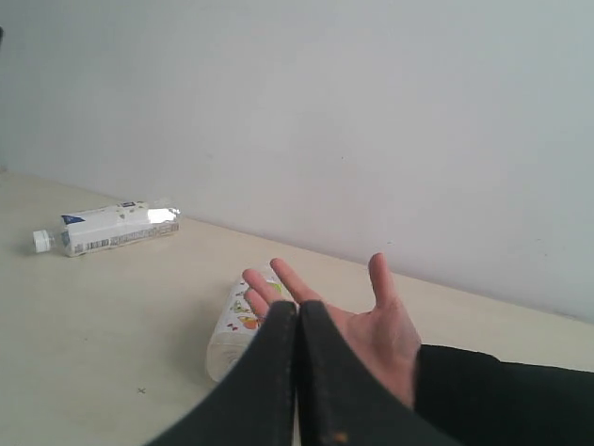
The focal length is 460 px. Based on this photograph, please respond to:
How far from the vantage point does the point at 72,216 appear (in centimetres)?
67.5

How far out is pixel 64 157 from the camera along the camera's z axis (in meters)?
0.914

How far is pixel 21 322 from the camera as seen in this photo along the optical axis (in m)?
0.531

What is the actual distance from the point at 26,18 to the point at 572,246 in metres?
0.953

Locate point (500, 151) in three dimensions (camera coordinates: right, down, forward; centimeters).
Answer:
(26.4, -9.2, 60.4)

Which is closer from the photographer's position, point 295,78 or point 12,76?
point 295,78

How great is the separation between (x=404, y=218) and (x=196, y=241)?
332 millimetres

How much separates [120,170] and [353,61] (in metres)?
0.491

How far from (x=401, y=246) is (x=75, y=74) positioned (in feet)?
2.104

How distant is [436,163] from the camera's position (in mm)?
641

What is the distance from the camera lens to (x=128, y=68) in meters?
0.778

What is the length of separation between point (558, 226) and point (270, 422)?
64.5cm

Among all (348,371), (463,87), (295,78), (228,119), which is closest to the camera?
(348,371)

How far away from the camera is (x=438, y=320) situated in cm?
61.1

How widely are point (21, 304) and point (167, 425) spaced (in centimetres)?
26.6

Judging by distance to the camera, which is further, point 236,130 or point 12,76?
point 12,76

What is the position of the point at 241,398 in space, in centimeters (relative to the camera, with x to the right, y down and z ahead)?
(-0.9, 2.7, 7.4)

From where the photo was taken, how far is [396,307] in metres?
0.337

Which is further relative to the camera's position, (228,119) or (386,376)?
(228,119)

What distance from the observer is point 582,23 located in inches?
20.44

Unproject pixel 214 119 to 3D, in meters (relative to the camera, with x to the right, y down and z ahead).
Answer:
(-0.135, -0.170, 0.752)

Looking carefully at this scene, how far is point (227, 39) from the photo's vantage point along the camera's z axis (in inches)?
27.16

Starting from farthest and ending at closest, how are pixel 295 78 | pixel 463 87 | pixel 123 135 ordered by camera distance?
pixel 123 135
pixel 295 78
pixel 463 87
